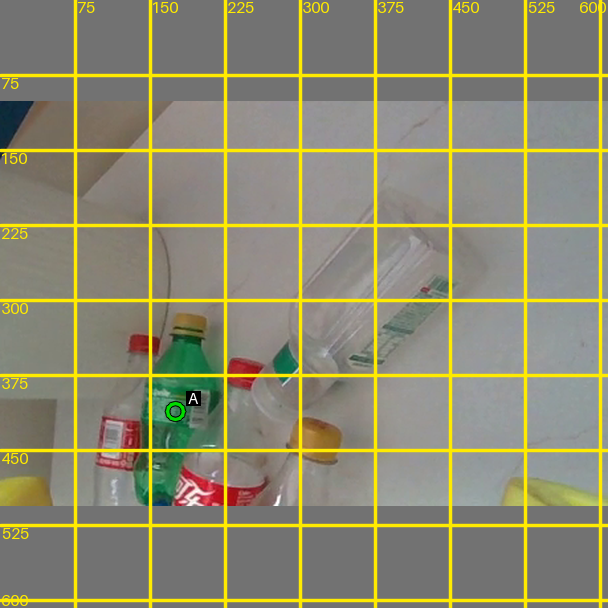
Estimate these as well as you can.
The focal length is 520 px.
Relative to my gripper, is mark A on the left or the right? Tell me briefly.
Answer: Mark A? left.
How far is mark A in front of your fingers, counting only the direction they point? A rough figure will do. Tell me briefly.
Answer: Still 27 centimetres.
